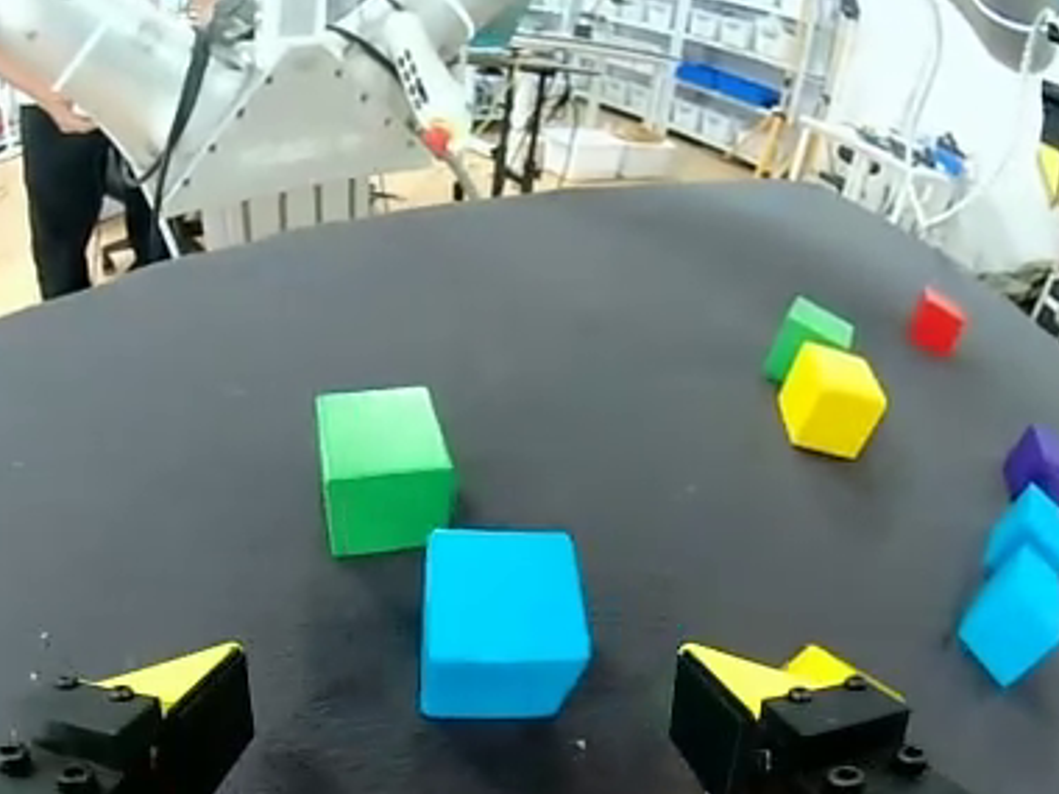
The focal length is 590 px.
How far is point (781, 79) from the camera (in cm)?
329.5
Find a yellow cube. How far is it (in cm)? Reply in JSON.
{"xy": [834, 399], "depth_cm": 18.5}
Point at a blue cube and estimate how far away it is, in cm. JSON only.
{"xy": [505, 622], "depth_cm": 10.5}
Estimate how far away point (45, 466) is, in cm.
15.3
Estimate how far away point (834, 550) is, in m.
0.17
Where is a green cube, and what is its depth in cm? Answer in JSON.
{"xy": [383, 447], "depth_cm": 13.5}
